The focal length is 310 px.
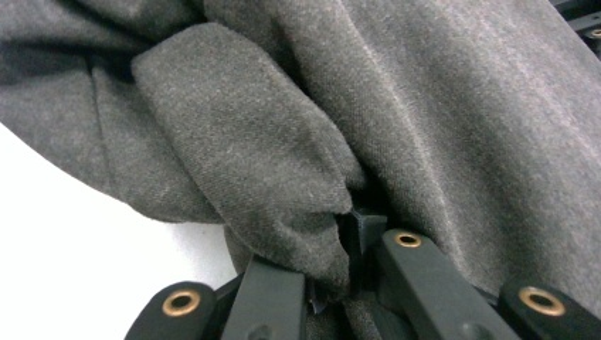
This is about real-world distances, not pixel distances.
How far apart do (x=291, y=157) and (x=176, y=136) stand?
0.028 m

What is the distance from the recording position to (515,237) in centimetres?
9.8

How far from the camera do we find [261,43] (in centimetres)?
7.6

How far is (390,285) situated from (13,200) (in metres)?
0.147

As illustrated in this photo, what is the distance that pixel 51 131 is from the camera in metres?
0.084

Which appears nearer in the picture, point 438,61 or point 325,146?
point 325,146

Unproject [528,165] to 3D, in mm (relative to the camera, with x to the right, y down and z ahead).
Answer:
(72, -2, 96)

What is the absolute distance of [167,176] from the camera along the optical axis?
8.0cm

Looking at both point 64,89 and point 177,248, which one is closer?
point 64,89

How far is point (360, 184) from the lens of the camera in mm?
79

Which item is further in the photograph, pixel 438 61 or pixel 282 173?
pixel 438 61

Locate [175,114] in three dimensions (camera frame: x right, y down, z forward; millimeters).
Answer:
(-30, -14, 74)

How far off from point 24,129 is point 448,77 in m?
0.126

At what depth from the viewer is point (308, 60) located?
7.4cm

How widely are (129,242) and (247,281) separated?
100 millimetres

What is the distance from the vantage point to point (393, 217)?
3.15 inches

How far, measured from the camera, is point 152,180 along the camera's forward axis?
80mm

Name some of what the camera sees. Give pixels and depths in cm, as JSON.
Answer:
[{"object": "cloth", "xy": [270, 163], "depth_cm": 7.1}]
